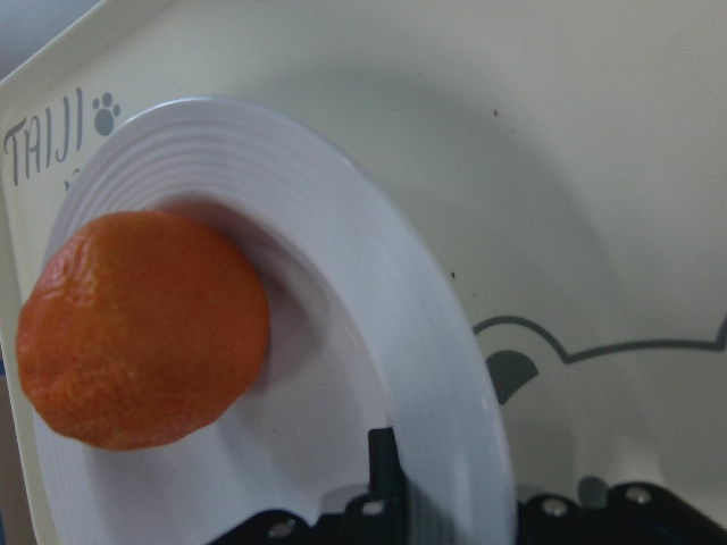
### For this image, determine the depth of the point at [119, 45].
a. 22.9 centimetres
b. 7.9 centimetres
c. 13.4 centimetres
a

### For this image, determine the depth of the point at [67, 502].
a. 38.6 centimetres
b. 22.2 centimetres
b

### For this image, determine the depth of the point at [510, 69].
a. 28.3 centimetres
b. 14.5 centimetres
b

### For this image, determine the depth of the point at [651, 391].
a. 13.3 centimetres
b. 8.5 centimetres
a

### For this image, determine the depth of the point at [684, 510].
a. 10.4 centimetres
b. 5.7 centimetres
a

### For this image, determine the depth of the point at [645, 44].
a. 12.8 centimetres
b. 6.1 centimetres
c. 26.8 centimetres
a

